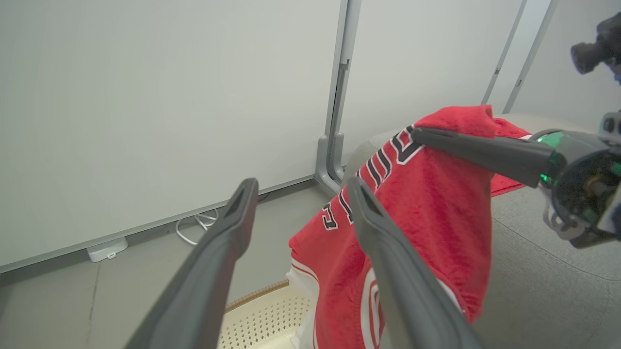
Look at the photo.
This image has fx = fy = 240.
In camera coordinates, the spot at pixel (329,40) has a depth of 70.6 centimeters.
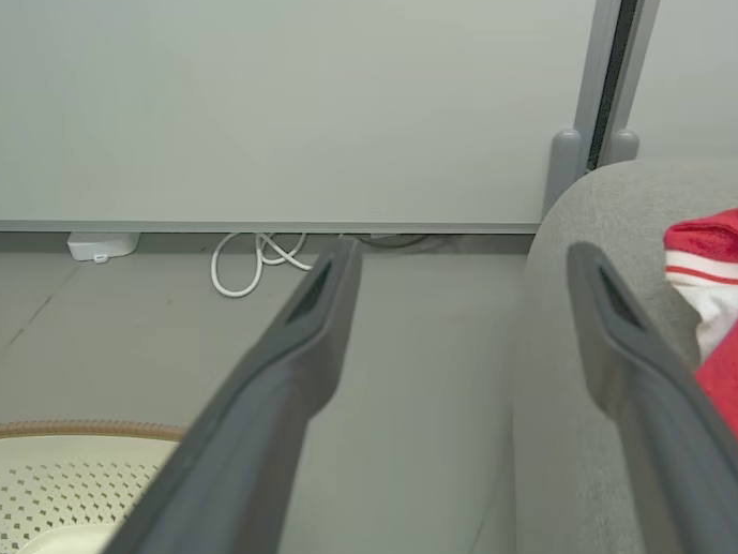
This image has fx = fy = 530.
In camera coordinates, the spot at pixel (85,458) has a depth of 51.2 centimeters.
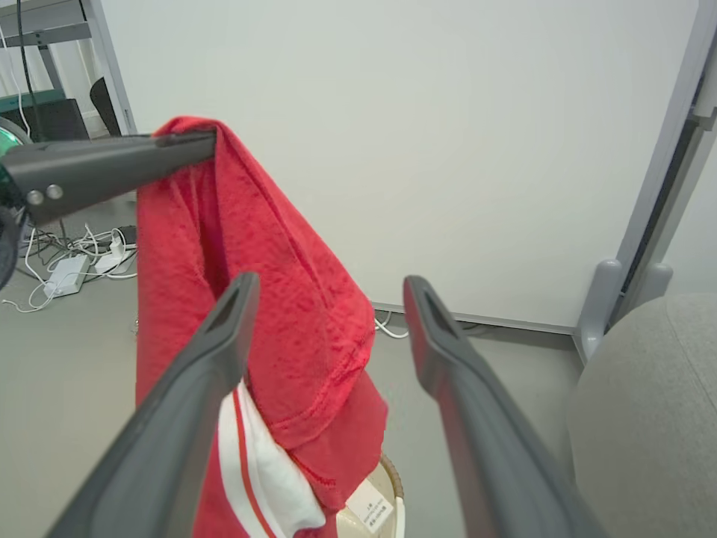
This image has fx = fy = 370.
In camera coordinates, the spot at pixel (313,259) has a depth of 16.8 centimeters.
